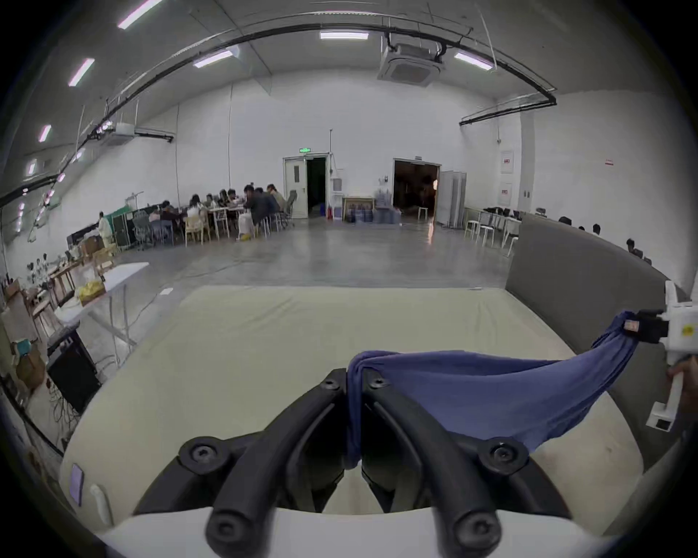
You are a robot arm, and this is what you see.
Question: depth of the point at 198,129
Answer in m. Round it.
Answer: 4.7

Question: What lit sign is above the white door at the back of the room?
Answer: A green sign

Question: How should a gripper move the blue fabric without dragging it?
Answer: Grip it firmly and lift it

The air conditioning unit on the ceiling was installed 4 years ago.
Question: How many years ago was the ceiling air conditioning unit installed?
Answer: 4 years

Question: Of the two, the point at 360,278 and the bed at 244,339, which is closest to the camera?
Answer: bed at 244,339

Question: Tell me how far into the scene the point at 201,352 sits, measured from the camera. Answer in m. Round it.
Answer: 0.6

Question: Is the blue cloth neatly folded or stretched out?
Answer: Stretched out

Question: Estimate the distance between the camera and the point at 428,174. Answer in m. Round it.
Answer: 6.3

